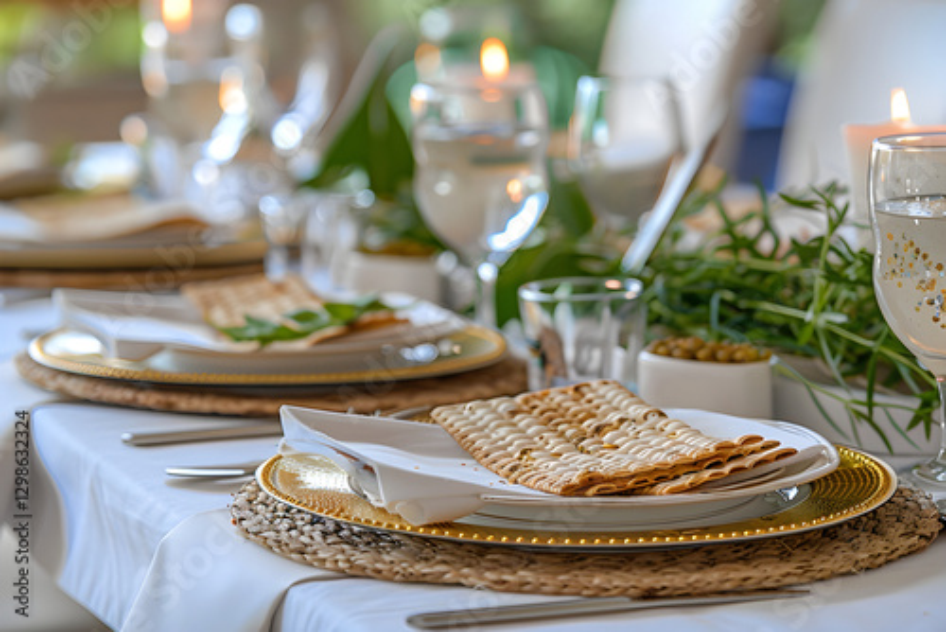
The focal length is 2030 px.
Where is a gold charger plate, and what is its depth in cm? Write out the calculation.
Location: (786, 521)
Edges: (258, 481), (888, 498)
Apparent size = √((888 − 258)² + (498 − 481)²) = 630 px
Actual size ≈ 33.1 cm
Distance from the camera = focal length × actual size ÷ apparent size = 2030 × 33.1 ÷ 630 = 106.7 cm
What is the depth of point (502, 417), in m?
1.15
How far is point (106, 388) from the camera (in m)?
1.40
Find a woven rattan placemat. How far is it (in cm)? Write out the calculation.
Location: (589, 568)
Edges: (237, 523), (924, 545)
Apparent size = √((924 − 237)² + (545 − 523)²) = 687 px
Actual size ≈ 34.1 cm
Distance from the camera = focal length × actual size ÷ apparent size = 2030 × 34.1 ÷ 687 = 100.8 cm
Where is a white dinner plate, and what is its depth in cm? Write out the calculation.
Location: (494, 502)
Edges: (286, 441), (835, 468)
Apparent size = √((835 − 286)² + (468 − 441)²) = 550 px
Actual size ≈ 28.1 cm
Distance from the camera = focal length × actual size ÷ apparent size = 2030 × 28.1 ÷ 550 = 103.7 cm
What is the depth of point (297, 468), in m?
1.12
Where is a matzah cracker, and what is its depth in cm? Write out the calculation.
Location: (583, 441)
Edges: (432, 415), (769, 445)
Apparent size = √((769 − 432)² + (445 − 415)²) = 338 px
Actual size ≈ 18.2 cm
Distance from the camera = focal length × actual size ÷ apparent size = 2030 × 18.2 ÷ 338 = 109.3 cm
